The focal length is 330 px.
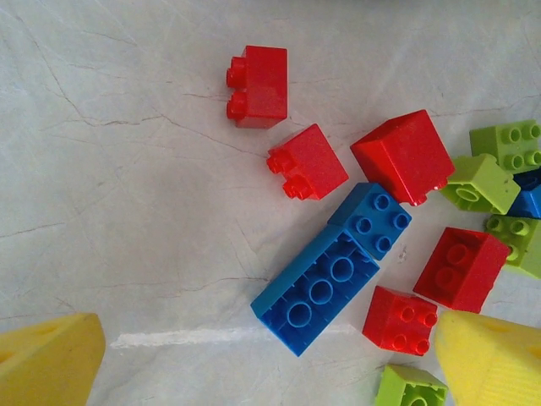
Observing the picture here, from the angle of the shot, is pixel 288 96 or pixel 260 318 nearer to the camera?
pixel 260 318

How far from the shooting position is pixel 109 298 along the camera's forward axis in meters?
0.17

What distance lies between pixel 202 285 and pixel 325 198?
3.31 inches

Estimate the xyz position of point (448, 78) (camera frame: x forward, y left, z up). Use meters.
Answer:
(0.209, -0.116, 0.080)

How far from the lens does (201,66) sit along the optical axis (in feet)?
0.56

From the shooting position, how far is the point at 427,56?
0.670ft

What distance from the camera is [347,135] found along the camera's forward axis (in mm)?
194

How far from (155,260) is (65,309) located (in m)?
0.05

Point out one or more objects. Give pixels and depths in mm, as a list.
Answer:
- long blue plastic brick (317, 292): 175 mm

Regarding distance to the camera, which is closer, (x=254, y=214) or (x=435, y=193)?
(x=254, y=214)

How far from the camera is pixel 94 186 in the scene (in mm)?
162

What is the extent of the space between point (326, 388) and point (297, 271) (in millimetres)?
85

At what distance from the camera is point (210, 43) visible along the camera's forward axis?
0.563 feet

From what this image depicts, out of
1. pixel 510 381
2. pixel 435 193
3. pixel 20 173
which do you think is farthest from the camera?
pixel 435 193

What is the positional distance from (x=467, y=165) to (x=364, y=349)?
12.6 cm

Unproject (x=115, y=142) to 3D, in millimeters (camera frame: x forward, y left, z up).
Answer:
(163, 74, 30)

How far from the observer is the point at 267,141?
182mm

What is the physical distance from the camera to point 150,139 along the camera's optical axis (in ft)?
0.55
